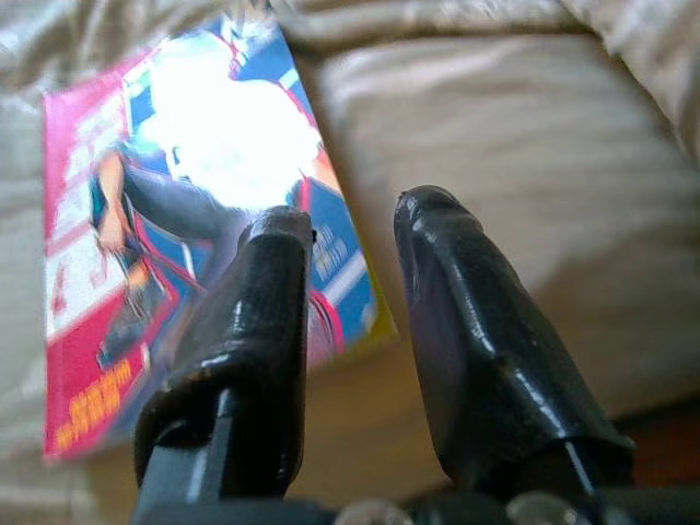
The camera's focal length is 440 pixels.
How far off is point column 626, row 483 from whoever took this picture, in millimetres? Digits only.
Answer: 62
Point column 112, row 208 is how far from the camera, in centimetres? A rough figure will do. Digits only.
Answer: 20
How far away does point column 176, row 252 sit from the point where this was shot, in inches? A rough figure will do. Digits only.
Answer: 7
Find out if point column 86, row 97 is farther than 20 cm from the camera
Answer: yes
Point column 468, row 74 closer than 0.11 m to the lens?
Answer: no
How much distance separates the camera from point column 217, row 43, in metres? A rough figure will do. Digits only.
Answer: 0.24
